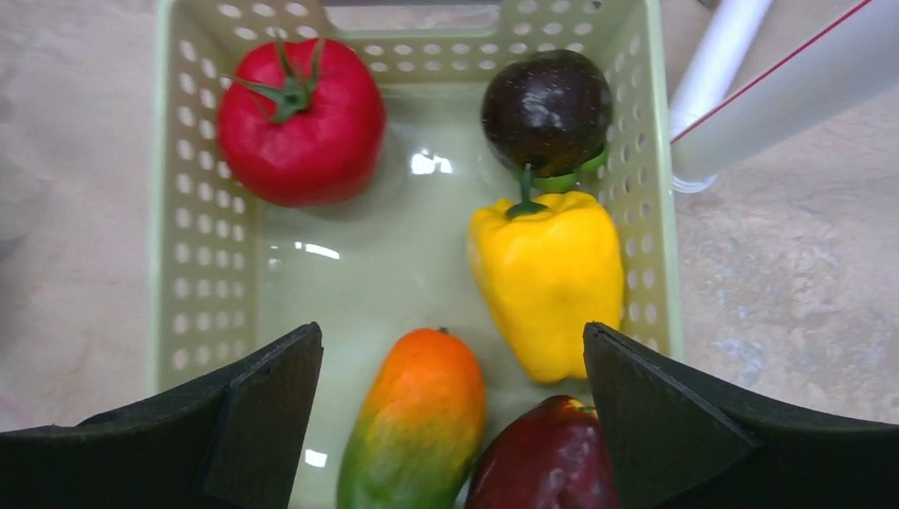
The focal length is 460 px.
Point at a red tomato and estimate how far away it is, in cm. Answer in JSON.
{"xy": [304, 124], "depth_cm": 19.9}
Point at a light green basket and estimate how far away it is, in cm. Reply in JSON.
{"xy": [354, 265], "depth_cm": 25.9}
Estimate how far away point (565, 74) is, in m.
0.209
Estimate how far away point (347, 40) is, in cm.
21.9
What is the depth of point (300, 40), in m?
0.221
